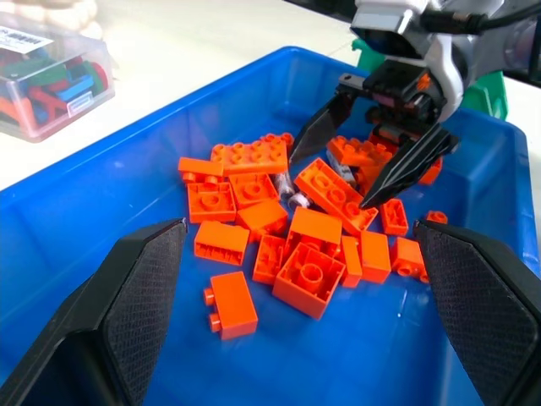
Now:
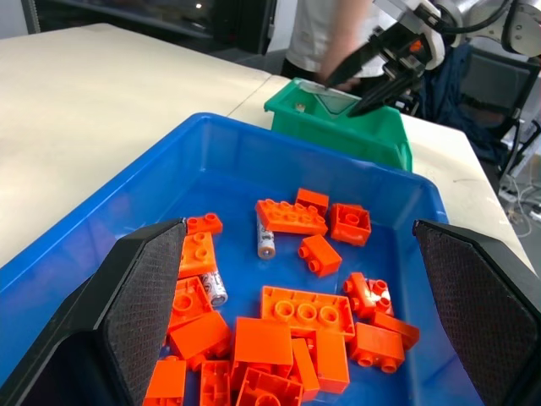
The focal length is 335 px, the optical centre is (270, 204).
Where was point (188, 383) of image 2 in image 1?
[247, 250]
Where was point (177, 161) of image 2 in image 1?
[265, 84]
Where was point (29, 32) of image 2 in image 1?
out of view
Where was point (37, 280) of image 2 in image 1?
[146, 140]
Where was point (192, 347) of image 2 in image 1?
[256, 221]
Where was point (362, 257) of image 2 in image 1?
[428, 194]
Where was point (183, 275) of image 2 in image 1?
[256, 169]
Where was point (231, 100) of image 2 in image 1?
[322, 51]
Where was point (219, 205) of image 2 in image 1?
[296, 131]
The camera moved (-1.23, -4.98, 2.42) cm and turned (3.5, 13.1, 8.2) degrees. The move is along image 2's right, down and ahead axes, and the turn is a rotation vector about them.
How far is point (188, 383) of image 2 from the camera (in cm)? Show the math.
Match in image 1: (247, 250)
Lens distortion: small
Corrected for the turn = (247, 250) rotated by (-3.5, -13.1, -8.2) degrees = (176, 282)
Shift in y = 282 - 383 = -101 px
Pixels from centre = 282 - 204 = 78 px
Depth = (focal length × move down - pixels from centre × move ahead) / shift = (335 × (-4.98) - 78 × 2.42) / (-101) = (-1668.3 - 188.76) / (-101) = -1857.06 / (-101) = 18.4 cm
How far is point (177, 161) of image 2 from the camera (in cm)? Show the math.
Match in image 1: (265, 84)
Lens distortion: small
Corrected for the turn = (265, 84) rotated by (-3.5, -13.1, -8.2) degrees = (172, 110)
Shift in y = 110 - 161 = -51 px
Pixels from centre = 110 - 204 = -94 px
Depth = (focal length × move down - pixels from centre × move ahead) / shift = (335 × (-4.98) - (-94) × 2.42) / (-51) = (-1668.3 - (-227.48)) / (-51) = -1440.82 / (-51) = 28.3 cm
